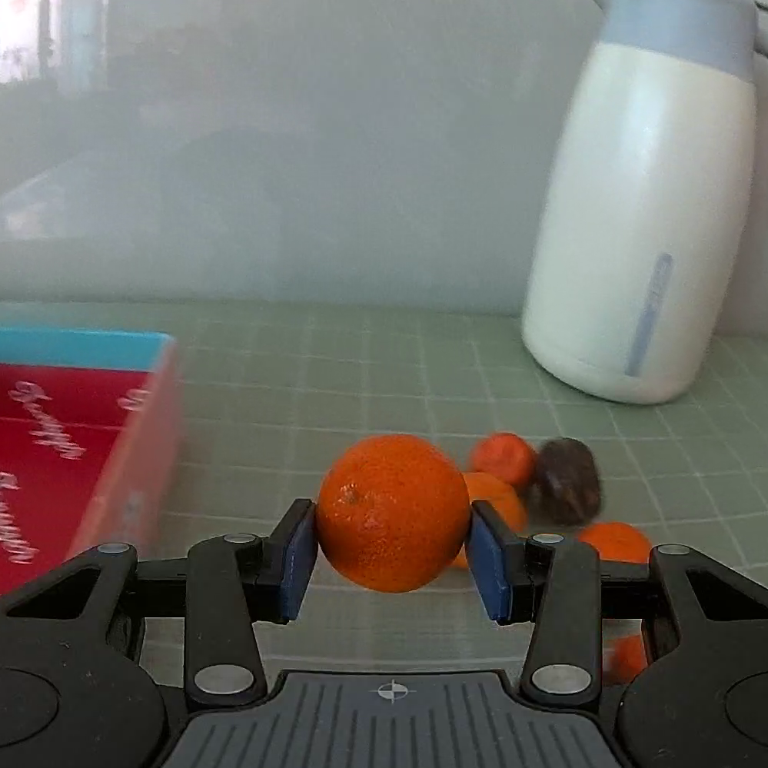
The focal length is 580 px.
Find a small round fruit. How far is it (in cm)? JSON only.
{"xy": [391, 504], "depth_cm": 11.8}
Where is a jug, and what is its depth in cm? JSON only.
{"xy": [652, 171], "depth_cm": 27.0}
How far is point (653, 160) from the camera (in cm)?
26.8
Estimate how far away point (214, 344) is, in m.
0.36
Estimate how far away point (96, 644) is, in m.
0.06
